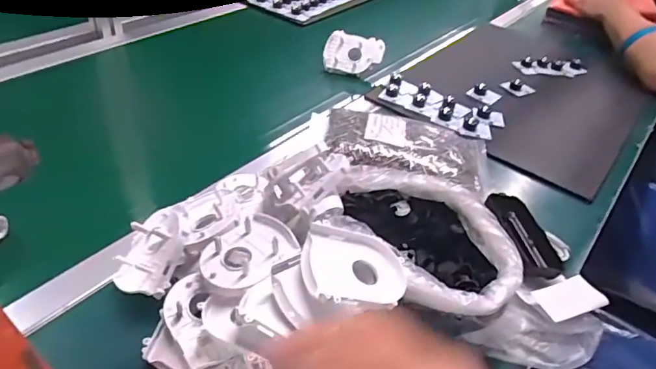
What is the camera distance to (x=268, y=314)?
370 mm

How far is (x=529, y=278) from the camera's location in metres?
0.513

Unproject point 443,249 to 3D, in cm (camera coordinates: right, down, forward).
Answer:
(11.5, 6.4, 48.4)

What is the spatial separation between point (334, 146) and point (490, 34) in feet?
2.053

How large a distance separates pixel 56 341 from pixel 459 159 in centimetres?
48.5

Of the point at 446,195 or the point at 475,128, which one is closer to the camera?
the point at 446,195

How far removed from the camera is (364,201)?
0.499 m

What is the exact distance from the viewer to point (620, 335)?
65.6 centimetres

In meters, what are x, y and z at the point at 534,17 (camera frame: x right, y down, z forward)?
(0.459, -0.371, 1.090)

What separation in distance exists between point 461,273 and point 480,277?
1.9 cm

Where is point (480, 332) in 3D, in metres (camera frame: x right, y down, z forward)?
(0.139, 0.135, 0.445)

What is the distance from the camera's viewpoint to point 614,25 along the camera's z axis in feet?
3.253

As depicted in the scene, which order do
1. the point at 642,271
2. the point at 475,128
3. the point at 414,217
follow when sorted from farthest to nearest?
the point at 642,271
the point at 475,128
the point at 414,217

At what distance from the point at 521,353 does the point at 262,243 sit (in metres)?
0.253

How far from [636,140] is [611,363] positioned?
330mm

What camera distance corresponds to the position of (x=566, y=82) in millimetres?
894

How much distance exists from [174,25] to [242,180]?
0.506 meters

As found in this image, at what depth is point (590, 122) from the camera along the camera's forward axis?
0.800 metres

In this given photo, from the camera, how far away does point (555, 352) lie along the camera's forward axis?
438 millimetres

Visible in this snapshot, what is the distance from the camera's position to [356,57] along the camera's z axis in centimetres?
81.8

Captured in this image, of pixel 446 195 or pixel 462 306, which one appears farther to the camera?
pixel 446 195

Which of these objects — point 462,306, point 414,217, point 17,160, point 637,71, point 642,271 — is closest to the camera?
point 17,160

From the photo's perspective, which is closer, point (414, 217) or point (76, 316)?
point (76, 316)
